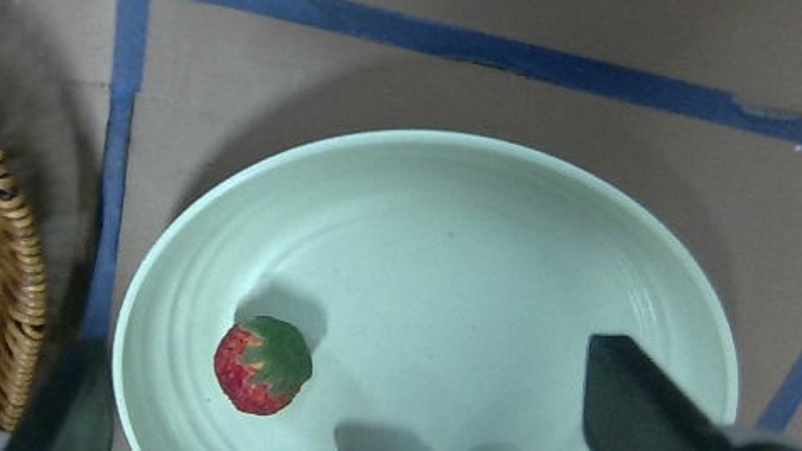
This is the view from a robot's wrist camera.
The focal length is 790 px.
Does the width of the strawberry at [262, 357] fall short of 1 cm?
no
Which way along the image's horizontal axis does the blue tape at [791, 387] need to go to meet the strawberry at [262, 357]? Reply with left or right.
left
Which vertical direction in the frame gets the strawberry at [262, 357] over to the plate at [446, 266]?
up
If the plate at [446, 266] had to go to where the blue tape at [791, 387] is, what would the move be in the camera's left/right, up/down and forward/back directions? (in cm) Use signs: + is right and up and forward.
11.8, -4.3, 1.4
